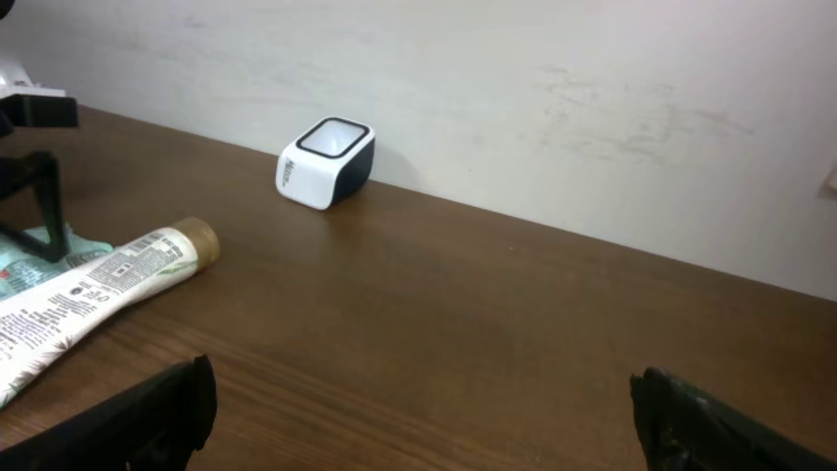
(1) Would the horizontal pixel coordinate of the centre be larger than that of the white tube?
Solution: yes
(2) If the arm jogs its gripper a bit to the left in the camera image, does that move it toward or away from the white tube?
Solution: toward
